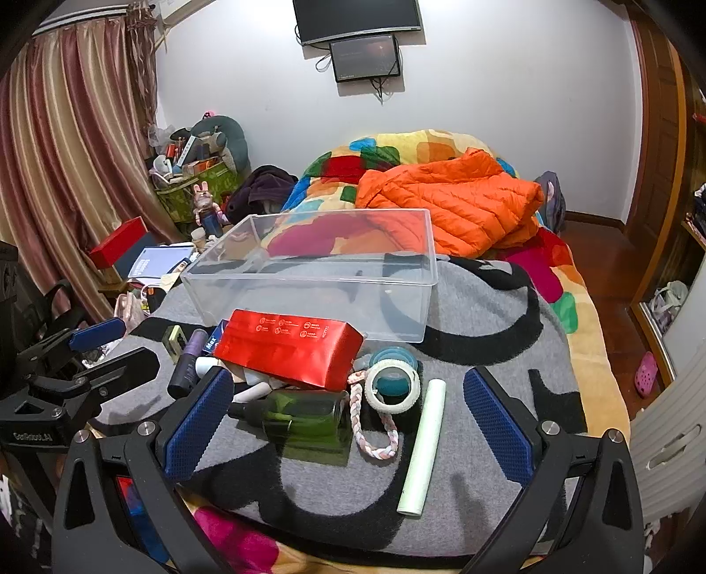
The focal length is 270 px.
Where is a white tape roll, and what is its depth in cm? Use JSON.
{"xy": [388, 363], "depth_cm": 18.0}
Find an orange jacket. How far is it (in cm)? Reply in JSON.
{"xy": [479, 208], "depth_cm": 50.6}
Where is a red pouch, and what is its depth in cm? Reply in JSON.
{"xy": [300, 349], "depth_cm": 20.4}
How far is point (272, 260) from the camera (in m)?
0.415
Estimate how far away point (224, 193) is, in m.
1.393
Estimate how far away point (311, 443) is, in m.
0.157
